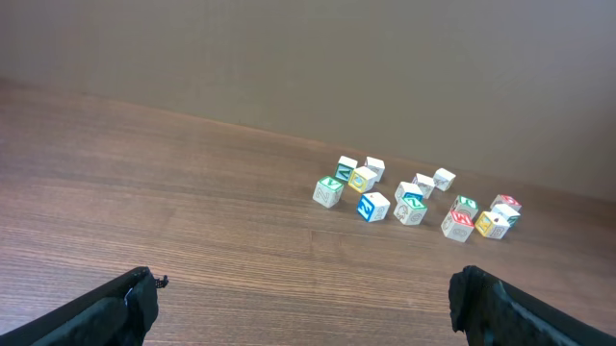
| the red-faced cube seen at <456, 226> ahead of fingertips along the gripper's pointing direction | 29.5 cm |
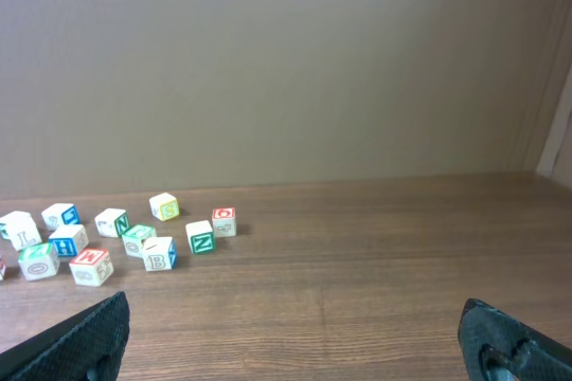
| the red-faced cube seen at <91, 266> ahead of fingertips along the gripper's pointing direction | 23.7 cm |
